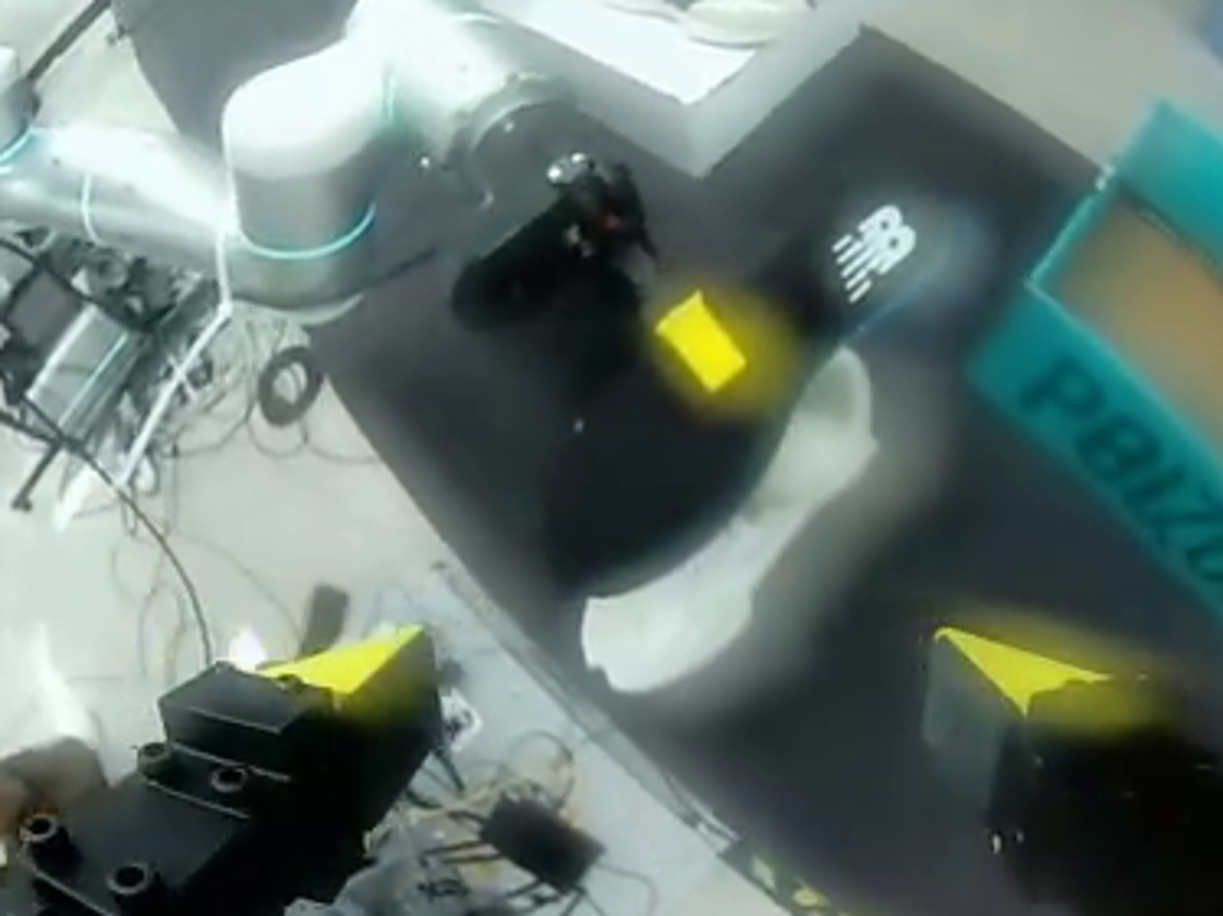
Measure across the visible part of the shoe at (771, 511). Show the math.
Real size ≈ 27.2 cm
Opposite edges: (606, 680), (872, 409)
Size in pixels = √((872 − 606)² + (680 − 409)²) = 380 px
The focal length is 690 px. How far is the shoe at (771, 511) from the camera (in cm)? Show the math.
Depth = focal length × real size / size in pixels = 690 × 27.2 / 380 = 49.4 cm
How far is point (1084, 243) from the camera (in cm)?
58.1
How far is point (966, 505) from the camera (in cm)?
52.3
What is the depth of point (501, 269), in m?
0.33
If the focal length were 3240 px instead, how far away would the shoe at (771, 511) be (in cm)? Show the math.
Depth = focal length × real size / size in pixels = 3240 × 27.2 / 380 = 231.9 cm
